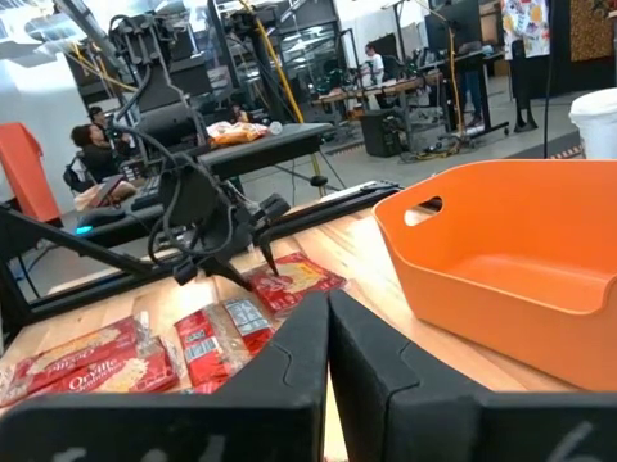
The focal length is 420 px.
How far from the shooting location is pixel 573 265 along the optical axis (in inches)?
17.12

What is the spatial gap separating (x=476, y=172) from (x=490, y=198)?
3.3 centimetres

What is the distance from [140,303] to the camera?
64.6 cm

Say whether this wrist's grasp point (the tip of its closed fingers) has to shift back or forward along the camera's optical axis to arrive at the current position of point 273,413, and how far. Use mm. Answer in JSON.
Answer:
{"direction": "back", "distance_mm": 75}

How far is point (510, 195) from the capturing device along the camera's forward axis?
46.9 centimetres

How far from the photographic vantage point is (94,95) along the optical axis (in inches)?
158.10

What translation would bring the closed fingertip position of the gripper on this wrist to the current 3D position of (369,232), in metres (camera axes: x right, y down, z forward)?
(0.094, -0.016, 0.583)

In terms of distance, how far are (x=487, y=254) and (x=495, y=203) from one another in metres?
0.07

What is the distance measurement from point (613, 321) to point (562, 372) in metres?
0.07

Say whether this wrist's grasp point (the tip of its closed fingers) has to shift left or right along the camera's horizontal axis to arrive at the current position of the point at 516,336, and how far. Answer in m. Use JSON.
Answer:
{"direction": "right", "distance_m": 0.150}

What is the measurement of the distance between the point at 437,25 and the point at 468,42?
32.8 centimetres

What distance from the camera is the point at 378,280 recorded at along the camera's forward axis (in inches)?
21.04

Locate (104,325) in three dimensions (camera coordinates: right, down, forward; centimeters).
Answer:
(-30.2, 14.0, 60.2)

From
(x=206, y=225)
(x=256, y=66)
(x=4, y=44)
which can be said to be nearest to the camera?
(x=206, y=225)

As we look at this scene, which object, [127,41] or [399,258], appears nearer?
[399,258]

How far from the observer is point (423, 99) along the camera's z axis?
4208mm

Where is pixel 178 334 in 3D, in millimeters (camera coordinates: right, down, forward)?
(-163, 129, 511)

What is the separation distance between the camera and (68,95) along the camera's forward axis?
3.93 meters

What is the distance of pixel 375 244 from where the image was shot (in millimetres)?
647

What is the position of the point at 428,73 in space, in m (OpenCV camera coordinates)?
(1.101, -1.450, 3.887)

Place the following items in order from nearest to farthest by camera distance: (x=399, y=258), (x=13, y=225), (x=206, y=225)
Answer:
(x=399, y=258) → (x=206, y=225) → (x=13, y=225)

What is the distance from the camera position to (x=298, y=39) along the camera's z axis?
4.52 meters

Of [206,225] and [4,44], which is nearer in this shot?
[206,225]

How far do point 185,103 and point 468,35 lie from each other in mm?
4083

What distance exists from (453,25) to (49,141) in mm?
3982

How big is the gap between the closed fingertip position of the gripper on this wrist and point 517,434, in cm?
7.4
